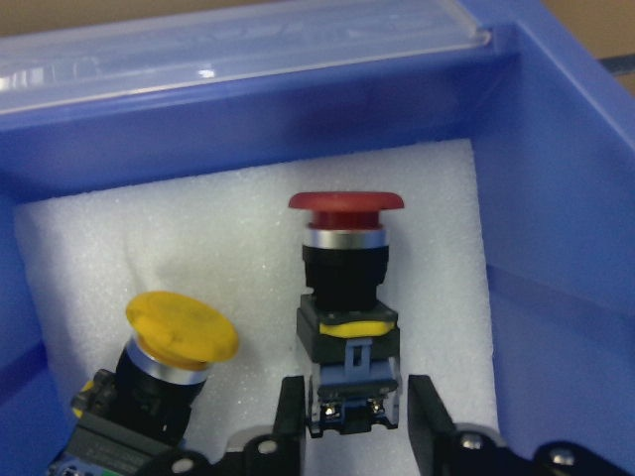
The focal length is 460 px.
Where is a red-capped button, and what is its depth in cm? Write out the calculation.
Pixel: (338, 210)
Edges: (346, 191), (346, 228)
Span in pixels = 228 − 191 = 37 px
Actual span ≈ 1.1 cm
Depth = focal length × actual span / span in pixels = 460 × 1.1 / 37 = 13.7 cm
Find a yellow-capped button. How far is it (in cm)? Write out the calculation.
Pixel: (184, 332)
Edges: (128, 305), (232, 357)
Span in pixels = √((232 − 128)² + (357 − 305)²) = 116 px
Actual span ≈ 3.8 cm
Depth = focal length × actual span / span in pixels = 460 × 3.8 / 116 = 15.1 cm
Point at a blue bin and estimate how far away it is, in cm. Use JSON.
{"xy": [506, 81], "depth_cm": 14.6}
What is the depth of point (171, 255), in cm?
17.7
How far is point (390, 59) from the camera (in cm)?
13.6
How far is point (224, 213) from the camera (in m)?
0.18
